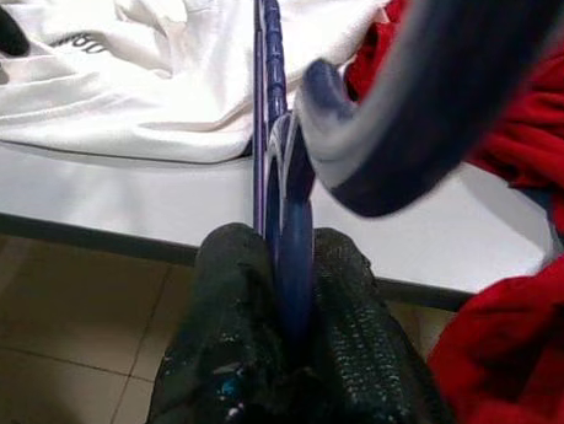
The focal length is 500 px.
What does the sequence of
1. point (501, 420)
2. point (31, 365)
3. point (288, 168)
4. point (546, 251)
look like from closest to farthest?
point (288, 168) → point (501, 420) → point (546, 251) → point (31, 365)

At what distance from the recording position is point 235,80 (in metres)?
0.300

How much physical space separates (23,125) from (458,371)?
269 millimetres

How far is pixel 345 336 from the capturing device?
0.204 ft

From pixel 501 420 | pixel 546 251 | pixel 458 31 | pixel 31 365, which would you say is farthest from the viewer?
pixel 31 365

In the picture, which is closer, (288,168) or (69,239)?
(288,168)

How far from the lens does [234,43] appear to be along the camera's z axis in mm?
310

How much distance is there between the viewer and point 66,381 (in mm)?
874

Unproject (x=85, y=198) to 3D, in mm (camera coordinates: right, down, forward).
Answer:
(-105, -7, 256)

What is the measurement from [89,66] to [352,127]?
0.274 m

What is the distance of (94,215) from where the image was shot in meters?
0.248

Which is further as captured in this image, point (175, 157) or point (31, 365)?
point (31, 365)

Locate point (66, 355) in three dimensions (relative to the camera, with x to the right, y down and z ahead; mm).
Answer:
(-409, 274, 908)

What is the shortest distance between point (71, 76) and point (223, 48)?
0.309ft

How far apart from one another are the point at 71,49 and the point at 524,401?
311mm

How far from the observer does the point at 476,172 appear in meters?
0.307

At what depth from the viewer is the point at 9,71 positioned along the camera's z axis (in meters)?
0.283

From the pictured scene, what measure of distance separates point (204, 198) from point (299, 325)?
0.673 feet

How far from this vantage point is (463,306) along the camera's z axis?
23.3cm

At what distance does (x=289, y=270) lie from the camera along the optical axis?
6.9 centimetres

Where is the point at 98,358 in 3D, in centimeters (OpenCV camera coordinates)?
(-34.8, 27.8, 91.1)

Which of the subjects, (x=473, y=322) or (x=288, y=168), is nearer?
(x=288, y=168)

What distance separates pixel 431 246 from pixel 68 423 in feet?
2.631
